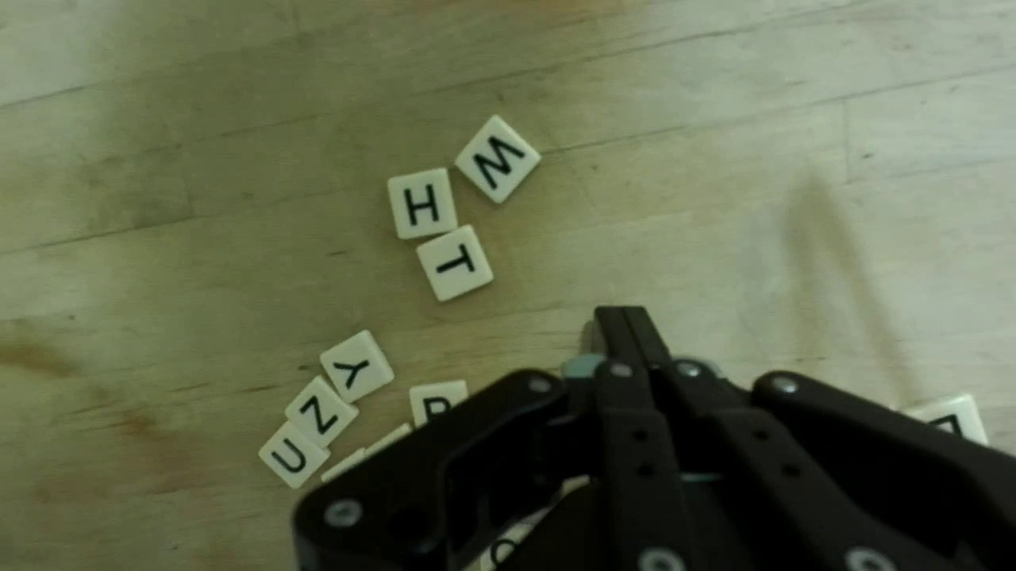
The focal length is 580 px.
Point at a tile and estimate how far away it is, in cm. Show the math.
Position in the image: (498, 159)
Edge pixels: (475, 184), (518, 135)
Span in pixels = sqrt((518 - 475)**2 + (184 - 135)**2) = 65 px
Real span ~ 1.9 cm
Depth = focal length * real span / span in pixels = 580 * 1.9 / 65 = 17.0 cm
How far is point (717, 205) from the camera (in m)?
0.167
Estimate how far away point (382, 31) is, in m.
0.172
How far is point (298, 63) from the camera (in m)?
0.178
